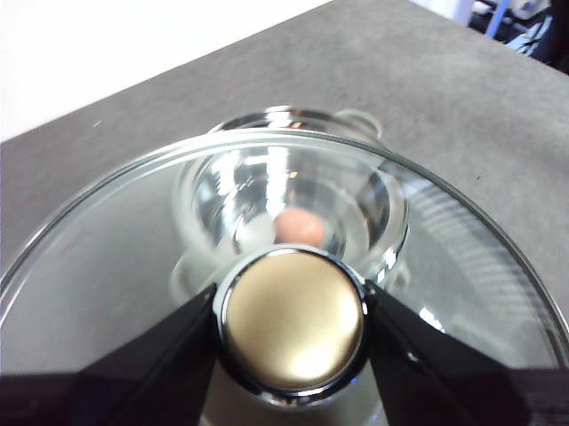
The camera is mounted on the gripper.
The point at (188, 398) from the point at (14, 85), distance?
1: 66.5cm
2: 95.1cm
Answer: 1
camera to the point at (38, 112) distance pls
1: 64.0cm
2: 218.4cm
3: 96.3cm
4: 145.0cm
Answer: 1
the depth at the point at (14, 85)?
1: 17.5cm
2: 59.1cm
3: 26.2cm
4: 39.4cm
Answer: 2
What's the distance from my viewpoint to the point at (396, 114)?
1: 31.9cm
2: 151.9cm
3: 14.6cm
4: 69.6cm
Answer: 4
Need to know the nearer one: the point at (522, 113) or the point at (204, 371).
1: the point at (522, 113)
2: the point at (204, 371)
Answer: 2
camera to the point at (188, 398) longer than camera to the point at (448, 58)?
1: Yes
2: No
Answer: 2
